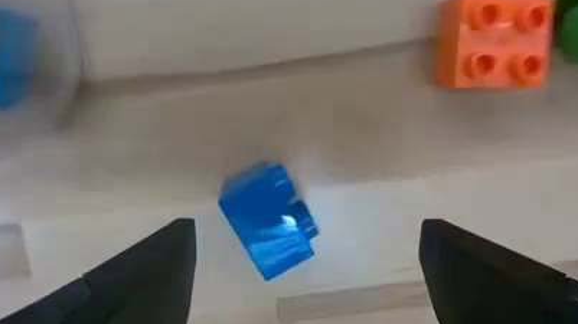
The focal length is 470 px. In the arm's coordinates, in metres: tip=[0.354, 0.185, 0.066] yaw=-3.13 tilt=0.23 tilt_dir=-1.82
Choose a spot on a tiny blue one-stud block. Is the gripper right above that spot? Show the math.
Tiny blue one-stud block: pixel (265, 209)
Where the gripper would land: (291, 195)
Offset right in the image ~ -0.009 m
Offset up in the image ~ -0.005 m
Image right, in the arm's axes = (cos(yaw), sin(yaw)) = (cos(-3.13), sin(-3.13)) = (-1.000, -0.012)
Image up, in the arm's axes = (-sin(yaw), cos(yaw)) = (0.012, -1.000)
Move = offset right * image right + offset up * image up = -0.009 * (-1.000, -0.012) + (-0.005) * (0.012, -1.000) = (0.009, 0.005) m
Target = tip + move = (0.354, 0.185) + (0.009, 0.005) = (0.363, 0.190) m
Distance to move = sqrt(0.009**2 + 0.005**2) = 0.010 m
Lined up (within 0.02 m)? 0.010 < 0.02, so yes
